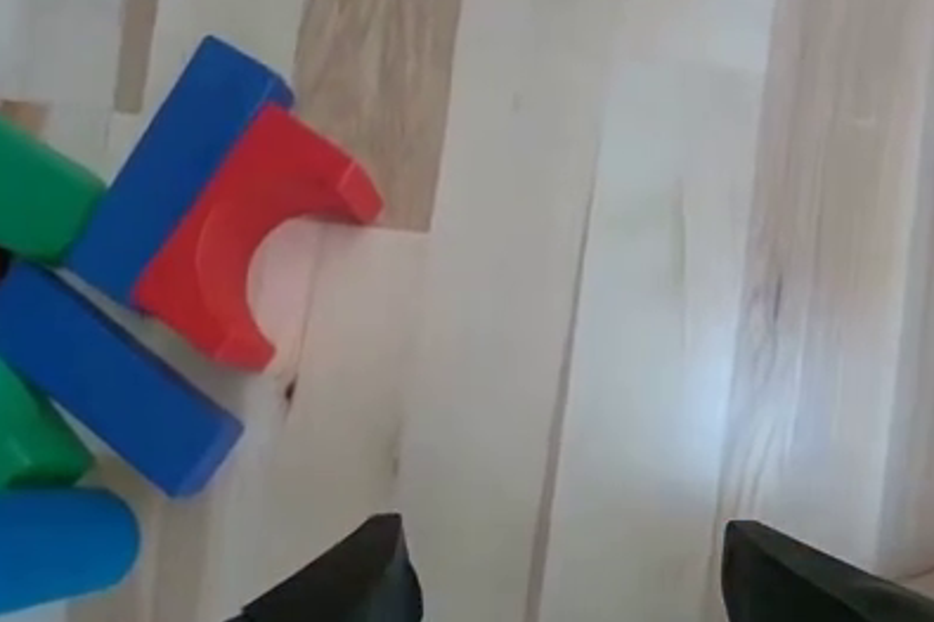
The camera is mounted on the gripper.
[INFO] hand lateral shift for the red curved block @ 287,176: Left: 64 millimetres
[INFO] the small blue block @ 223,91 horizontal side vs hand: Left
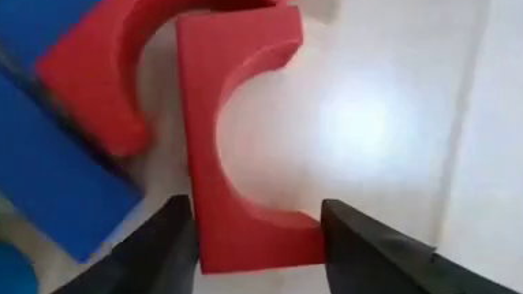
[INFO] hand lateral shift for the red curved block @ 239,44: Left: 6 millimetres
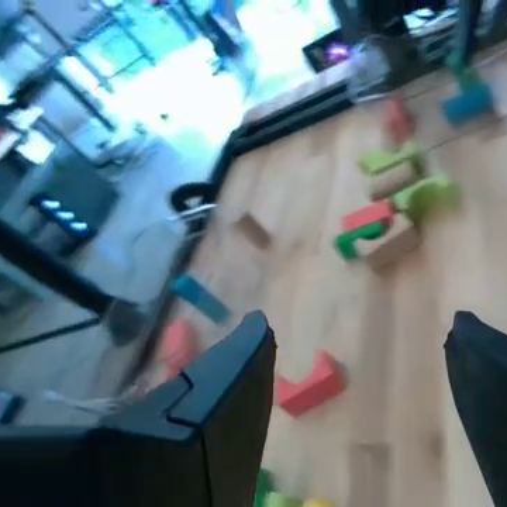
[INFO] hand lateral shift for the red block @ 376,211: Right: 54 millimetres
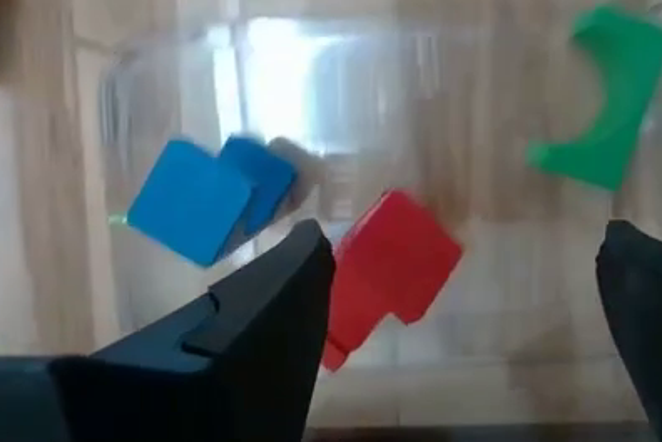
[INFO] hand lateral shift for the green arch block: Right: 63 millimetres
